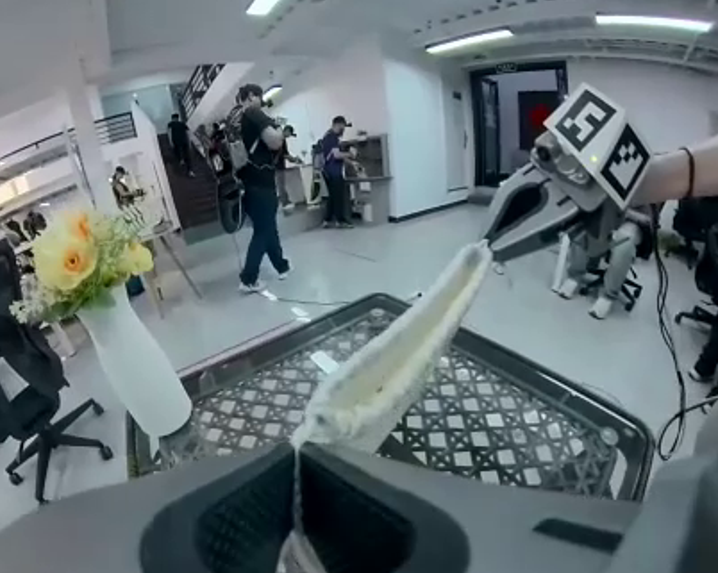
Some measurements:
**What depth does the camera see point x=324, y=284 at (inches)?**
Depth: 95.6 inches.

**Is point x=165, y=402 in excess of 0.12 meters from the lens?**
yes

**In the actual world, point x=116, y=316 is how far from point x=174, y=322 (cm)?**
Approximately 212.0 centimeters.

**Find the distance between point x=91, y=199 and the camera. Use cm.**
The depth is 207.3 centimeters.

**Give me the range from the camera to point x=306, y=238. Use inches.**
Its depth is about 154.8 inches.

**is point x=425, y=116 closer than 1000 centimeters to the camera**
yes

